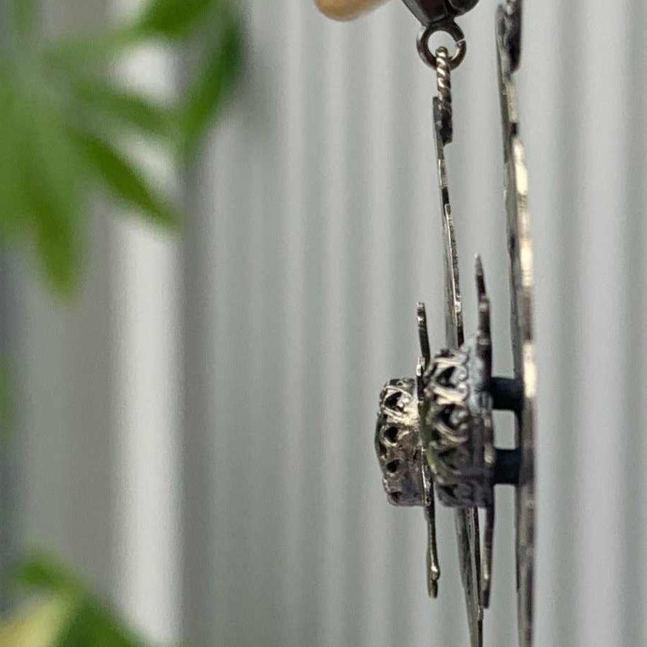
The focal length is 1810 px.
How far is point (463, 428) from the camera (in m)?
0.148
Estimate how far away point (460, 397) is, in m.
0.149
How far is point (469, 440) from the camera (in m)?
0.148
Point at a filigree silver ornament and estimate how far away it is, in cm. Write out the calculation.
Pixel: (407, 449)
Edge pixels: (418, 304), (432, 595)
Apparent size = √((432 - 418)² + (595 - 304)²) = 291 px
Physical size ≈ 2.7 cm
Distance from the camera = focal length × physical size / apparent size = 1810 × 2.7 / 291 = 16.8 cm
